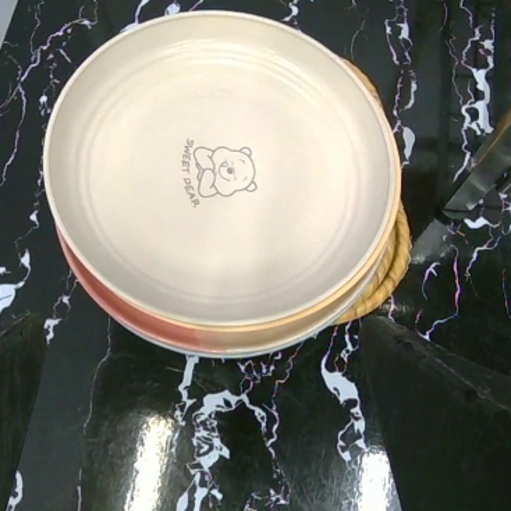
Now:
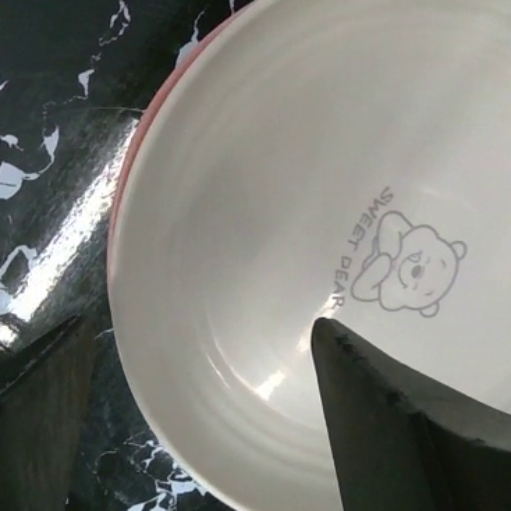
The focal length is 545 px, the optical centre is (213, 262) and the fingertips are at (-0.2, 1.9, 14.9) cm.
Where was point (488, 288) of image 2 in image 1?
[275, 161]
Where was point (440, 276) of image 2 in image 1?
[245, 167]
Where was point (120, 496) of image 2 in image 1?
[166, 495]
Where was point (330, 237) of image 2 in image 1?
[171, 173]
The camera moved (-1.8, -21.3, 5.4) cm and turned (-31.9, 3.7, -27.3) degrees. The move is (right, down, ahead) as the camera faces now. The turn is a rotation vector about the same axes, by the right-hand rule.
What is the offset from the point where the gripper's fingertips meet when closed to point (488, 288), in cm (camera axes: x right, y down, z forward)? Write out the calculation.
Match in image 1: (275, 161)
Lens distortion: small
With the camera's turn undone = (275, 161) rotated by (31.9, -3.7, 27.3) degrees = (390, -166)
Disparity in y = -166 - 288 = -454 px
Pixels from centre = -166 - 262 = -428 px
Depth = (focal length · move down - pixels from centre · move ahead) / disparity = (545 · (-21.3) - (-428) · 5.4) / (-454) = (-11608.5 - (-2311.2)) / (-454) = -9297.3 / (-454) = 20.5 cm
Right of the camera = (x - centre x) · depth / focal length = (488 - 213) · 20.5 / 545 = 10.3 cm
Down from the camera = (y - centre y) · depth / focal length = (288 - 262) · 20.5 / 545 = 1.0 cm
Offset = (right, down, depth) - fingertips = (10.3, 1.0, 20.5) - (-0.2, 1.9, 14.9) = (10.5, -0.9, 5.6) cm
Between the fingers? no
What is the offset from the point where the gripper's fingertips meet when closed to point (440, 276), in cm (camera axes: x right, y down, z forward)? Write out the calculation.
Match in image 1: (245, 167)
Lens distortion: small
With the camera's turn undone = (245, 167) rotated by (31.9, -3.7, 27.3) degrees = (353, -179)
Disparity in y = -179 - 276 = -455 px
Pixels from centre = -179 - 262 = -441 px
Depth = (focal length · move down - pixels from centre · move ahead) / disparity = (545 · (-21.3) - (-441) · 5.4) / (-455) = (-11608.5 - (-2381.4)) / (-455) = -9227.1 / (-455) = 20.3 cm
Right of the camera = (x - centre x) · depth / focal length = (440 - 213) · 20.3 / 545 = 8.5 cm
Down from the camera = (y - centre y) · depth / focal length = (276 - 262) · 20.3 / 545 = 0.5 cm
Offset = (right, down, depth) - fingertips = (8.5, 0.5, 20.3) - (-0.2, 1.9, 14.9) = (8.7, -1.4, 5.4) cm
Between the fingers? no
